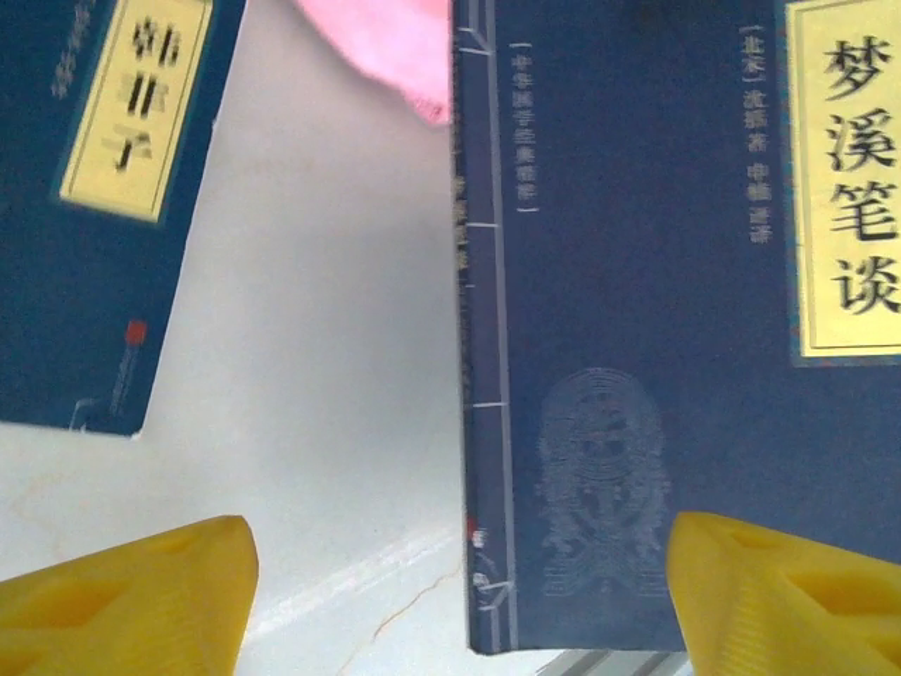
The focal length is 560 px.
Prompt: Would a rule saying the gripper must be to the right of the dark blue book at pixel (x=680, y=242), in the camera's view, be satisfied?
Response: no

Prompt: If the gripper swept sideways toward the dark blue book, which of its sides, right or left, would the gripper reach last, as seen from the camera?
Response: right

